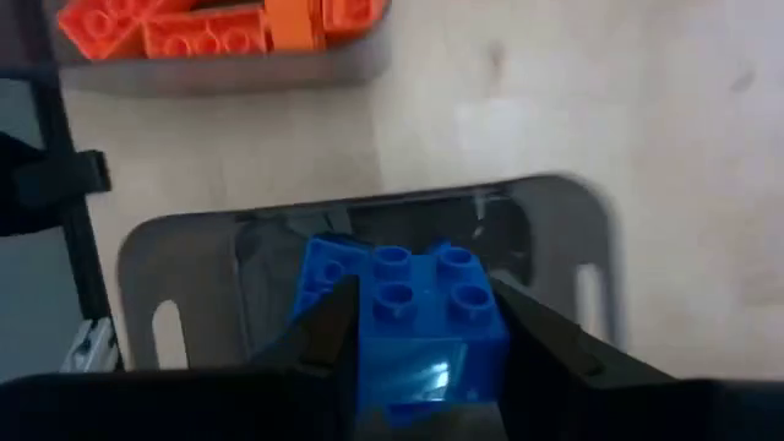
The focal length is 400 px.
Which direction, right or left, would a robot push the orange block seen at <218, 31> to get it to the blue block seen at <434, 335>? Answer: right
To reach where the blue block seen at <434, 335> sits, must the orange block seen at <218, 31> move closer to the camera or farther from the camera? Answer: closer
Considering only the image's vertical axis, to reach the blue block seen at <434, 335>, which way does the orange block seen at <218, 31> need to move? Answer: down
